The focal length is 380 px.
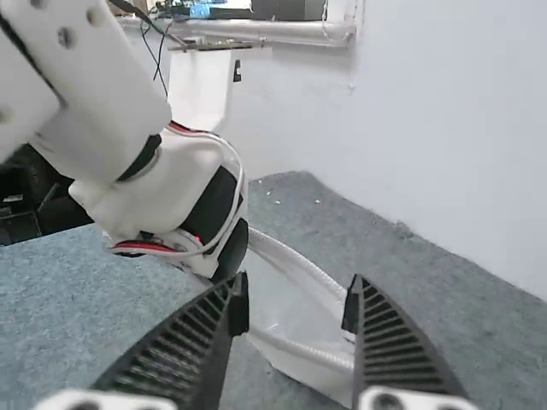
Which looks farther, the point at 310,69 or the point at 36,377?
the point at 310,69

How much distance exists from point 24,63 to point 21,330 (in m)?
0.388

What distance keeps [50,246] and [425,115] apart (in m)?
0.544

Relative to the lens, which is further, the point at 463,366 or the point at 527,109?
the point at 527,109

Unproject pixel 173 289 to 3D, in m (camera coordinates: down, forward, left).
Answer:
(0.100, 0.460, 0.130)

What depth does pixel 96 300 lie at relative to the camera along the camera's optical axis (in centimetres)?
44.7

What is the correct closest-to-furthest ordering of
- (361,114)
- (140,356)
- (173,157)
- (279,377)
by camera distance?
(140,356), (173,157), (279,377), (361,114)

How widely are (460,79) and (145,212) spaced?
42.3 centimetres

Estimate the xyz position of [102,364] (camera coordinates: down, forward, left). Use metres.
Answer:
(0.149, 0.362, 0.167)

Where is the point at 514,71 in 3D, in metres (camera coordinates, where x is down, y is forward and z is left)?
(-0.144, 0.415, -0.249)

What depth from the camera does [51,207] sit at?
6.187 ft

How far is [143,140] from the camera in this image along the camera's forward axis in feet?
0.565

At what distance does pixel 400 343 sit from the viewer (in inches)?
3.62

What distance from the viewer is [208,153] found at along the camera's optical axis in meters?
0.192

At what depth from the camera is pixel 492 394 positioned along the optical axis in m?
0.324

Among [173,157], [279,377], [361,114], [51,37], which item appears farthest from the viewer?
[361,114]

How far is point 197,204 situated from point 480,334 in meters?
0.333

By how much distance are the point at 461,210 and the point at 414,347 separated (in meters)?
0.463

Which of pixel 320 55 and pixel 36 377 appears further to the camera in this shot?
pixel 320 55

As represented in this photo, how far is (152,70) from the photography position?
4.312 feet

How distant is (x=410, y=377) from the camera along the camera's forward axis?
0.268ft

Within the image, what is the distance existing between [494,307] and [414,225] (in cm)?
17.4

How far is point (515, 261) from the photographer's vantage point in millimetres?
462
